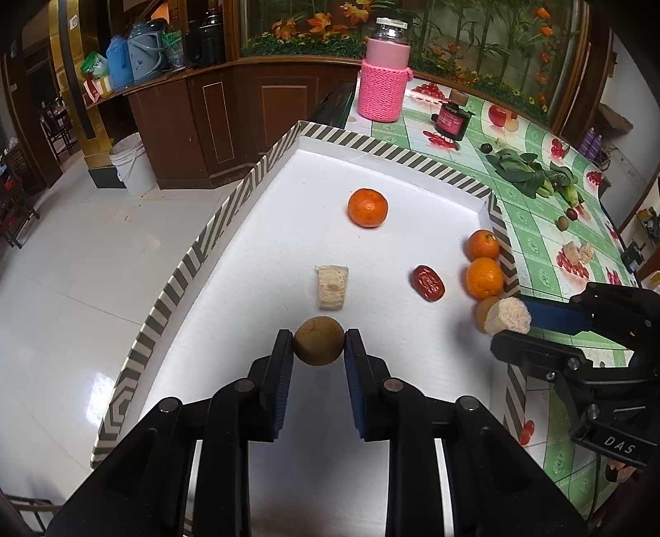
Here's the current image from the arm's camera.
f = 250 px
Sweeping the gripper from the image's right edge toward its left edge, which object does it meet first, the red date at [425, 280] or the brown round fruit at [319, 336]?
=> the red date
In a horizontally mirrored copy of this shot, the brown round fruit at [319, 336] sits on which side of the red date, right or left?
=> right
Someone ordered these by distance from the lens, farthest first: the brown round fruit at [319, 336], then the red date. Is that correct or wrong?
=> wrong
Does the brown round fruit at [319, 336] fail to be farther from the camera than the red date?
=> yes
